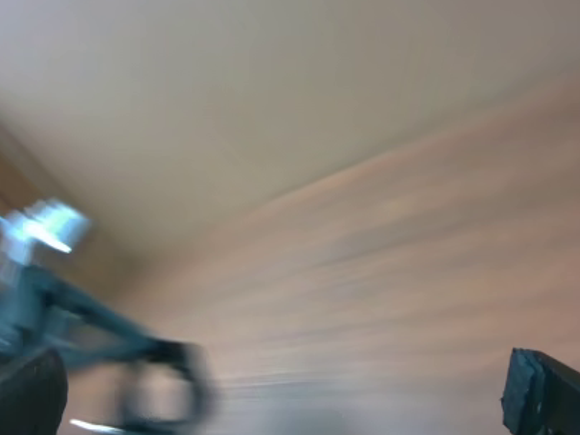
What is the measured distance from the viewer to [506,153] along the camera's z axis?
1.539 feet

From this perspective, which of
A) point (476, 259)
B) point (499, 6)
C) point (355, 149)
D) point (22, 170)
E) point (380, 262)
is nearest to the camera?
point (476, 259)

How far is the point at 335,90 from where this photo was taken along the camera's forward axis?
0.647m

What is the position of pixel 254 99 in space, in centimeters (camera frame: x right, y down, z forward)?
(-5.4, -18.1, 70.6)

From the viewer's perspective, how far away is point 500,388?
0.280 m

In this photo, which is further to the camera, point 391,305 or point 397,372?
point 391,305

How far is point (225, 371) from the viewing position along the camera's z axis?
48.0cm

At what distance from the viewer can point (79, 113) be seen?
876 mm

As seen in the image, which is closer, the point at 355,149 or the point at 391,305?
the point at 391,305

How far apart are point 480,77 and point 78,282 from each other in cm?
89.5

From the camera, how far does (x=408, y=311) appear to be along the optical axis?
381mm

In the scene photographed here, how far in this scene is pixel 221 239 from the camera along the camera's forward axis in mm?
808

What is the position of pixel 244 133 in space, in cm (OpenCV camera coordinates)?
(-7.4, -13.7, 75.6)

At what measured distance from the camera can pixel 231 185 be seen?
84.1cm

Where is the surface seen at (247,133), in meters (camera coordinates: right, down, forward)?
(-0.069, -0.137, 0.753)

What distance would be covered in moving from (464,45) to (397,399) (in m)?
0.423

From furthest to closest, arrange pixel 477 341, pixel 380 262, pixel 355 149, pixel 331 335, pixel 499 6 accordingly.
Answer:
1. pixel 355 149
2. pixel 499 6
3. pixel 380 262
4. pixel 331 335
5. pixel 477 341

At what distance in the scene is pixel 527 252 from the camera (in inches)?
13.74

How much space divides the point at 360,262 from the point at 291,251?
0.141 meters

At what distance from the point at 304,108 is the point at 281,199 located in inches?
6.51

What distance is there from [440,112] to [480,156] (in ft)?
0.450

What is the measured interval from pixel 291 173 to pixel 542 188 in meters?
0.436

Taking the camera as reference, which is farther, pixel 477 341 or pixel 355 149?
pixel 355 149
